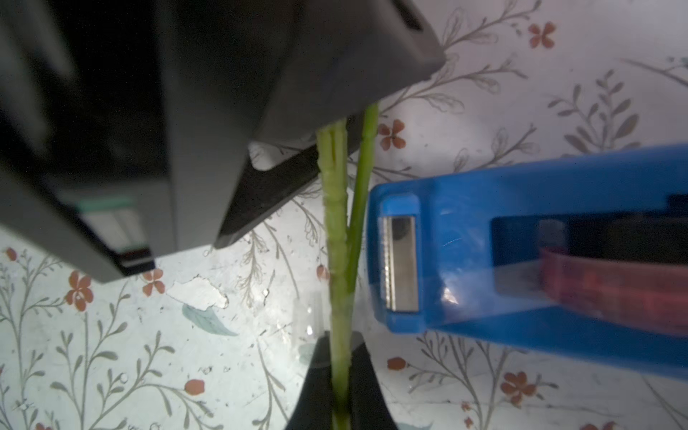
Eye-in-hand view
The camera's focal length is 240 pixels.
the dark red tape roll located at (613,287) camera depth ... 0.054 meters.
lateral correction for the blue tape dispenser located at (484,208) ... Right: 0.045 meters.
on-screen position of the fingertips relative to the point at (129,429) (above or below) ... Above.
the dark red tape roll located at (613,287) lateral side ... Right.
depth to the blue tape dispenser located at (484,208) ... 0.076 meters.
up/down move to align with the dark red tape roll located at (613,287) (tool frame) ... Up: 0.049 meters.
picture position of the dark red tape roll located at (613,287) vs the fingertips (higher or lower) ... Higher.
